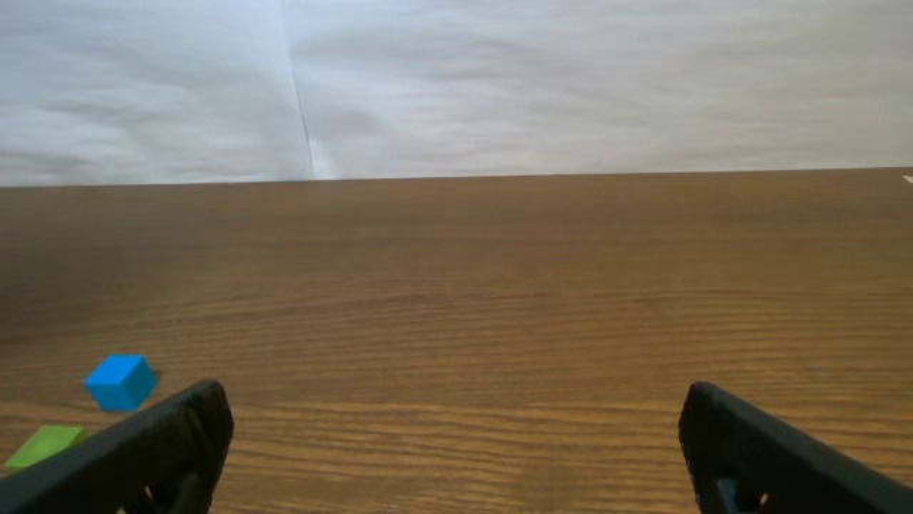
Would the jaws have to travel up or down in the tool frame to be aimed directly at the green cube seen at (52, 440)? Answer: To aim directly at the green cube seen at (52, 440), the end effector must shift, in its own frame, down.
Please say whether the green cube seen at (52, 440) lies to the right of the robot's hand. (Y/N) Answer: N
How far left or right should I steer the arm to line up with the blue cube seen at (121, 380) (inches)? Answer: In the left-right direction, the blue cube seen at (121, 380) is displaced from the claw by 8.8 inches left.
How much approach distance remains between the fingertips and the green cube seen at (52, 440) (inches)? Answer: The axial distance from the jaws to the green cube seen at (52, 440) is 4.2 inches.
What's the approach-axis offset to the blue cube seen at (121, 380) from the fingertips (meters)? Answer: Looking down the gripper's axis, the fingertips are behind the blue cube seen at (121, 380) by 0.157 meters.
